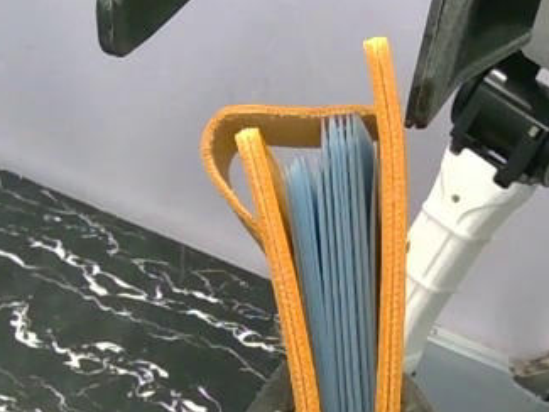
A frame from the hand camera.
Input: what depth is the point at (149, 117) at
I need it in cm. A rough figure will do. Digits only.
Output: 90
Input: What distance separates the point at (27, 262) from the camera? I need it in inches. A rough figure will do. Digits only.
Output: 32
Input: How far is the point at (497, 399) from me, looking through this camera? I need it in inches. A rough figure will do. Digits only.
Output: 33
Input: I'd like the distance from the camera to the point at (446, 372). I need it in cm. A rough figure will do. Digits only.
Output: 85
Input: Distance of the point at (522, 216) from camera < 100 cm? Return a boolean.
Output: True
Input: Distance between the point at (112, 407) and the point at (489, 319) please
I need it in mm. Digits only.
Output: 485
